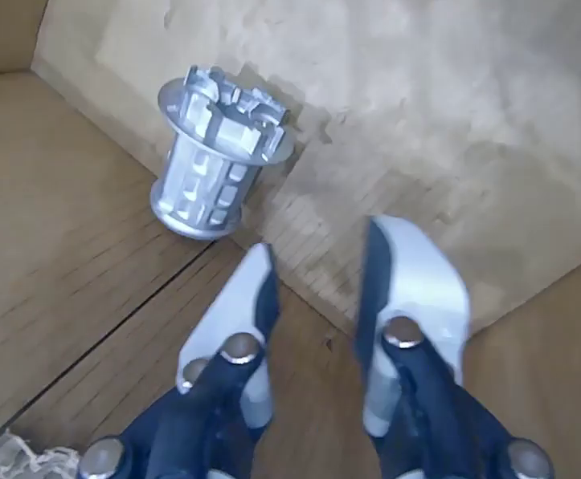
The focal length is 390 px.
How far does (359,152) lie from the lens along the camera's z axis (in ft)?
0.649

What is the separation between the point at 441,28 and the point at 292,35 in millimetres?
69

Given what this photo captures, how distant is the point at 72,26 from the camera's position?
216 millimetres

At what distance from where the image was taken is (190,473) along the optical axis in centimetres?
6.9

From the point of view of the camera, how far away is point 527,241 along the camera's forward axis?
0.627 ft

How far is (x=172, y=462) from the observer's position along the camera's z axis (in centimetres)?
7.0

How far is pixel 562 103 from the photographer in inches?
6.18

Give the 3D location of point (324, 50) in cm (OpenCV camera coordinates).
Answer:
(1.5, -8.9, 18.0)

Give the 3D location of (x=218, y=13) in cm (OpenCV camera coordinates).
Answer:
(-3.7, -11.0, 18.8)

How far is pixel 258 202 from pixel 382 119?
88 millimetres

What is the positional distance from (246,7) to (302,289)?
162 millimetres

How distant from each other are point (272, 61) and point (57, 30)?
128 mm

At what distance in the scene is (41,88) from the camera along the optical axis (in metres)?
0.236

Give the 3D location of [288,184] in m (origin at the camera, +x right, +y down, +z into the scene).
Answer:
(-0.003, -0.029, 0.221)

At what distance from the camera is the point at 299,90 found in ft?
0.632

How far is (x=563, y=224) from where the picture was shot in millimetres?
181

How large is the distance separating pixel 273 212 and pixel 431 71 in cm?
11.6

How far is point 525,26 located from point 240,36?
131 mm
